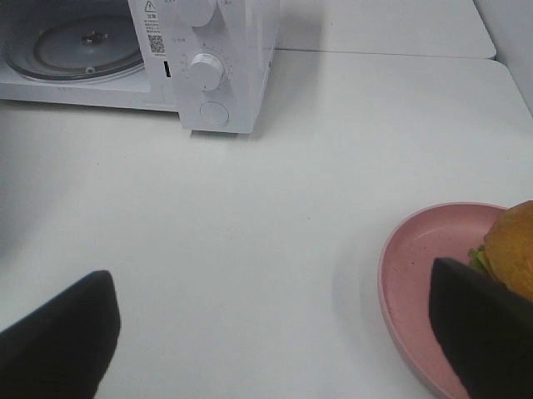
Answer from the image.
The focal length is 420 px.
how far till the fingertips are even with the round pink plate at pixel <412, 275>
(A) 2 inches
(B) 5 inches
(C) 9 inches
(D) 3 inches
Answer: (C)
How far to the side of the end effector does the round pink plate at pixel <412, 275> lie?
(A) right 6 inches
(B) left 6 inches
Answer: (A)
